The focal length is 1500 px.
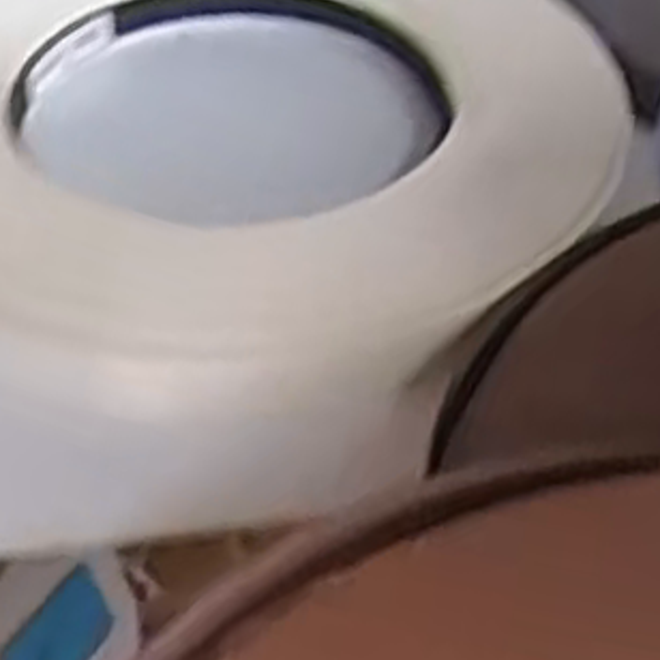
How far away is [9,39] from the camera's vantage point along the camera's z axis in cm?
56.0

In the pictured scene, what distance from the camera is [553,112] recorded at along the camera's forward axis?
1.719 feet

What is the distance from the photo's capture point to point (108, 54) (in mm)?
566

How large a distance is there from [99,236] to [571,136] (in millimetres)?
171

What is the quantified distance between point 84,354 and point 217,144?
0.18 metres

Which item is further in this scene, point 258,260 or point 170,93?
point 170,93

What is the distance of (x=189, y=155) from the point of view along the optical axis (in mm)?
580

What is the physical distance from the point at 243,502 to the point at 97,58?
0.729 ft

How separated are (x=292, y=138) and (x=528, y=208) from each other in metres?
0.13

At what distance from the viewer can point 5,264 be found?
17.60 inches

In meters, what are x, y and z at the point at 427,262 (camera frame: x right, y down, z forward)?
(0.030, -0.021, 0.461)

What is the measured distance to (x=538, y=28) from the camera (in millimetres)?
547

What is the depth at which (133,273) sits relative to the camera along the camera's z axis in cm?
44.0

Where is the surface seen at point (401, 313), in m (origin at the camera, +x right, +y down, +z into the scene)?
(0.021, -0.005, 0.442)

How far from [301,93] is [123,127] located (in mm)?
71

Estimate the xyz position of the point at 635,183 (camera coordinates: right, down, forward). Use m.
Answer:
(0.100, -0.049, 0.500)

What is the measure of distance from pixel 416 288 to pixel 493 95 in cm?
10.7

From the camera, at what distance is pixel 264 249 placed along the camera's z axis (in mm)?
454

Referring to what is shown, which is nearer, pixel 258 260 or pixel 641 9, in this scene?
pixel 258 260

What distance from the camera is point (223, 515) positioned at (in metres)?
0.41
